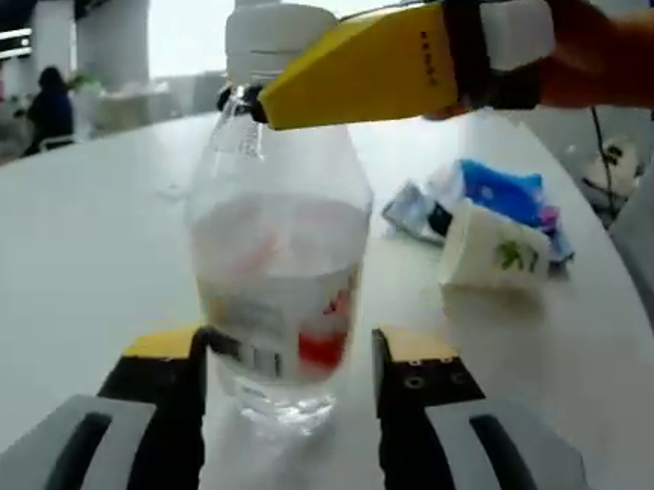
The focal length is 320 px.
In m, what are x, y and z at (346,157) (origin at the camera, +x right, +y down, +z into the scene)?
(0.006, -0.024, 0.085)

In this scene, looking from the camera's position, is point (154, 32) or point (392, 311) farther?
point (154, 32)

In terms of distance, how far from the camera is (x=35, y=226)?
0.28m

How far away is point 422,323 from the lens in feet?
0.72

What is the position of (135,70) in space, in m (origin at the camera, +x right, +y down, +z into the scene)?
(-2.745, -2.462, 3.540)

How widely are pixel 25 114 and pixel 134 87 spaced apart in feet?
4.29

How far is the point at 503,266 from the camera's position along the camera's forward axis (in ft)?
0.71

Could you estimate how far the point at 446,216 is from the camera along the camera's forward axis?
0.33 metres

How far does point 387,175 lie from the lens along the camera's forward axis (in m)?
0.51

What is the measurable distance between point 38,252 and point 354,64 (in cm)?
35.6

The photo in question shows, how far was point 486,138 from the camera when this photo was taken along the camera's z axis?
883 millimetres

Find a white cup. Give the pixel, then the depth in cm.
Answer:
(493, 251), 21.5 cm

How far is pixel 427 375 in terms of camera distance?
83 millimetres

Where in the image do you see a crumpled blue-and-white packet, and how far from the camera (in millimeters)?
(480, 193), 303 millimeters

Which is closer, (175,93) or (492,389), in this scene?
(492,389)

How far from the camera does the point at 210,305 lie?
93mm

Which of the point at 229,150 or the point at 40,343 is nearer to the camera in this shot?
the point at 229,150

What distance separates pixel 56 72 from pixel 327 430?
2.95 m

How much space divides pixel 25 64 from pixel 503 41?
595.1cm
